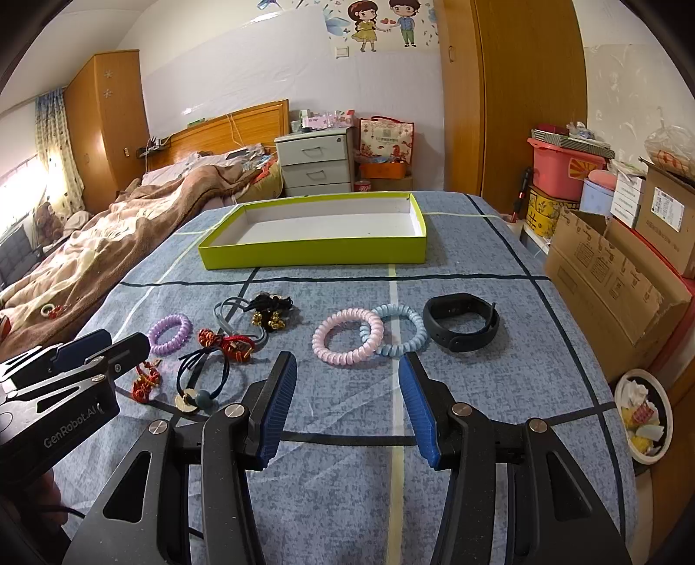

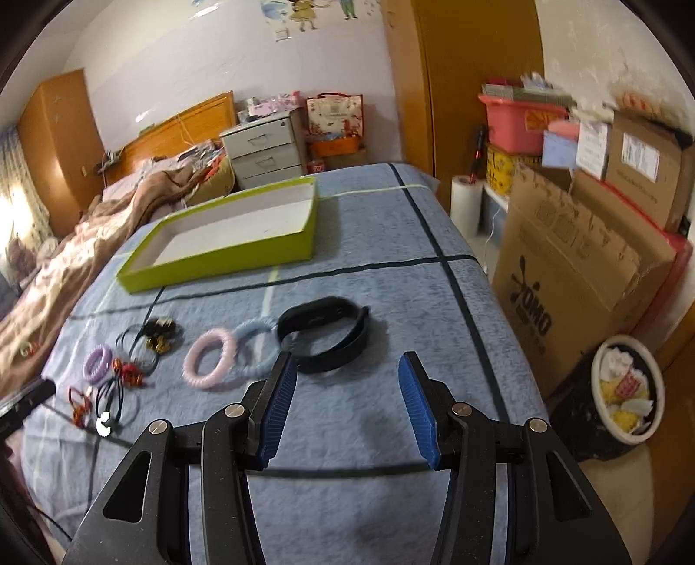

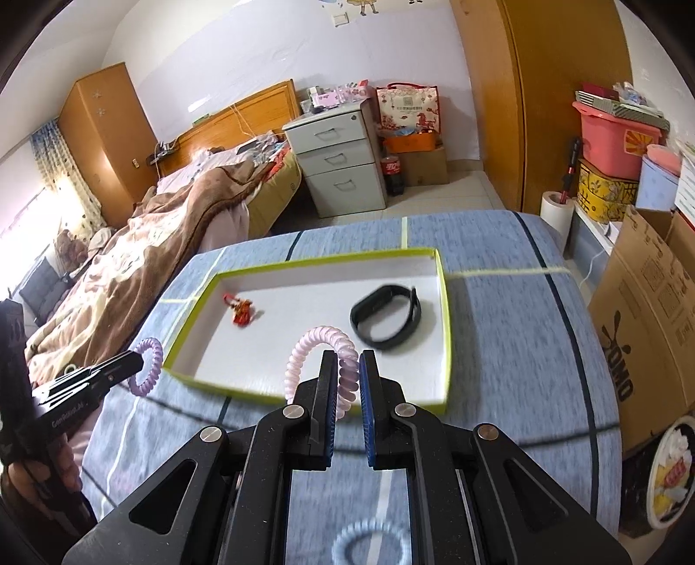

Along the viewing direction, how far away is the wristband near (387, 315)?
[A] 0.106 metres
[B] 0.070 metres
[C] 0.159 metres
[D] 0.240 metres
D

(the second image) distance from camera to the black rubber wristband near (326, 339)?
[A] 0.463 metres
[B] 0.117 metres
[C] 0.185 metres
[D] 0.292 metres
C

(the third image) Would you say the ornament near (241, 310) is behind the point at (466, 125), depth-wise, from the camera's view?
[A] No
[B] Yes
A

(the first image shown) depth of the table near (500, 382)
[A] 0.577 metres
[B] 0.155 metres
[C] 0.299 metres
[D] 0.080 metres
B

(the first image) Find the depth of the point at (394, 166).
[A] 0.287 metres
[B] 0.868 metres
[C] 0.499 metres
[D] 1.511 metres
D

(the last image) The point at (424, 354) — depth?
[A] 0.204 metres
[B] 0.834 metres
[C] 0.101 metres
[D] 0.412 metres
A

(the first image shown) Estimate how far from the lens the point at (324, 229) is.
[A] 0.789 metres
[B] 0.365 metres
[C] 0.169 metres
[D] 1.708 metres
B

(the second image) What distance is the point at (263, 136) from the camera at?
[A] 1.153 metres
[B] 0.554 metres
A

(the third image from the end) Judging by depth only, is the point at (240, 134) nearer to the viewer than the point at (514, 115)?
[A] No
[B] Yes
A

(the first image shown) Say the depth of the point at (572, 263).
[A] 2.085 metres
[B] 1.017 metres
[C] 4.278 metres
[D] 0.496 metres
D

